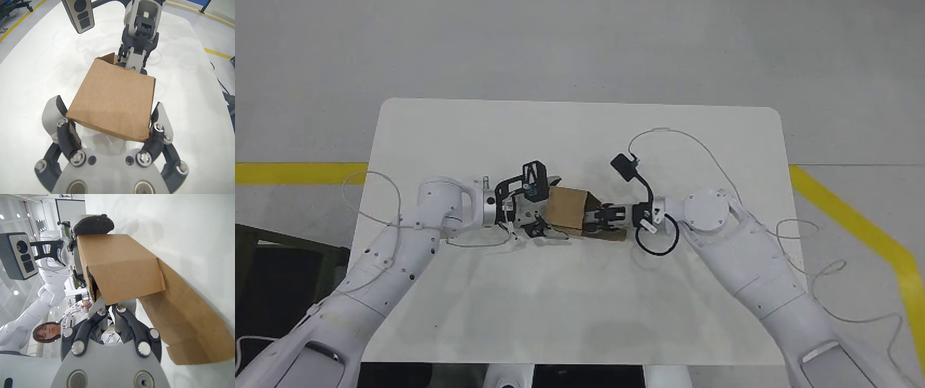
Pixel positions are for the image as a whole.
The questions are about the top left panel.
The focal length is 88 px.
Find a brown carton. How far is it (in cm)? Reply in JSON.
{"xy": [117, 86], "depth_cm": 10.8}
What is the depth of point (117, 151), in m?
0.144
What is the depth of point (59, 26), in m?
0.265
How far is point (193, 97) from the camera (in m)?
0.203
